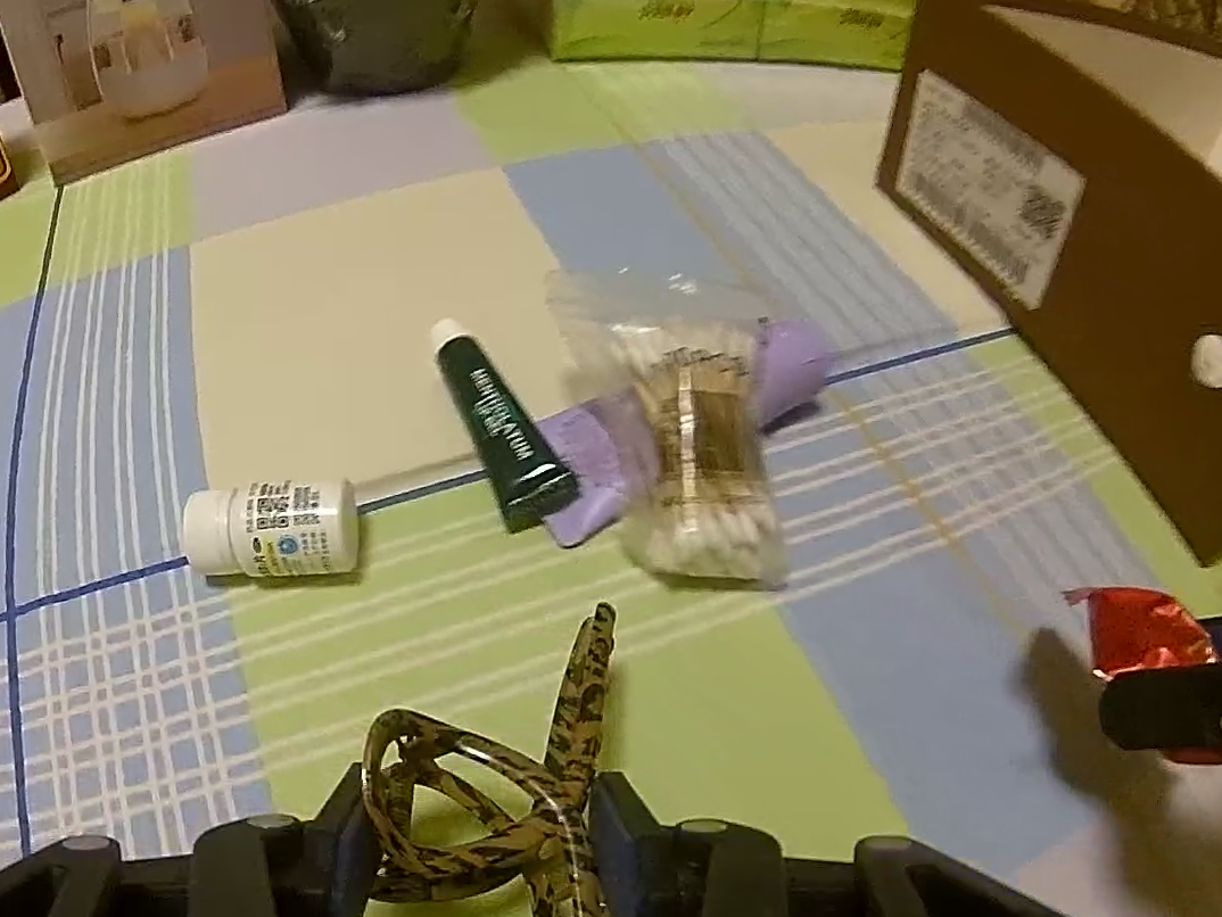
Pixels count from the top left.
* **width of the small white pill bottle:** 1 inch
